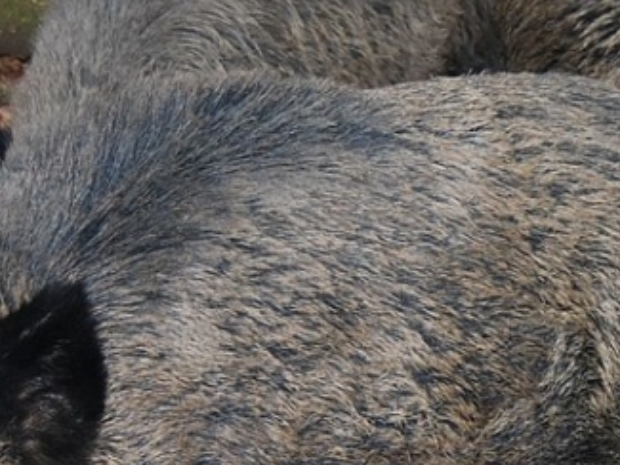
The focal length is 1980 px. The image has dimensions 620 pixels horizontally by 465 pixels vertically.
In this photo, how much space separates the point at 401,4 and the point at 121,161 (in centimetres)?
206

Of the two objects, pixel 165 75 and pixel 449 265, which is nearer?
pixel 449 265

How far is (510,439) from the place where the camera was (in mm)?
4084

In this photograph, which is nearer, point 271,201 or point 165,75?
point 271,201

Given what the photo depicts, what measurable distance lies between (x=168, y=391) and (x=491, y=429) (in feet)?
2.27

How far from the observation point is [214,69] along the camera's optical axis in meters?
5.43

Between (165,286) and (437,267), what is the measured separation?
549 millimetres

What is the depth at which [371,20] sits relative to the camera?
5837 millimetres

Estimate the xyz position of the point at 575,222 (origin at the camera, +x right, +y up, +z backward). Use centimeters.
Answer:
(55, 2, -413)

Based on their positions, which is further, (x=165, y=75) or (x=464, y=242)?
(x=165, y=75)

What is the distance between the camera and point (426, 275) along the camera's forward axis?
399cm

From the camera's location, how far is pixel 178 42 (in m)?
5.46

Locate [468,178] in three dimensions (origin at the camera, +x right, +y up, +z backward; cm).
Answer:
(33, 11, -411)

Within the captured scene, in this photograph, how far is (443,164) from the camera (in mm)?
4120

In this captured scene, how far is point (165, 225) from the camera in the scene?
393cm

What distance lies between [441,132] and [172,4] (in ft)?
5.18

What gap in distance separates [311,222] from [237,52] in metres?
1.61

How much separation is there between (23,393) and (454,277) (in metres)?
0.91

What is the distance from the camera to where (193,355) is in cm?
383

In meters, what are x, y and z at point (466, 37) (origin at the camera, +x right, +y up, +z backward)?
(0.49, 0.61, -6.18)

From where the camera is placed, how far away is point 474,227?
4.06 metres
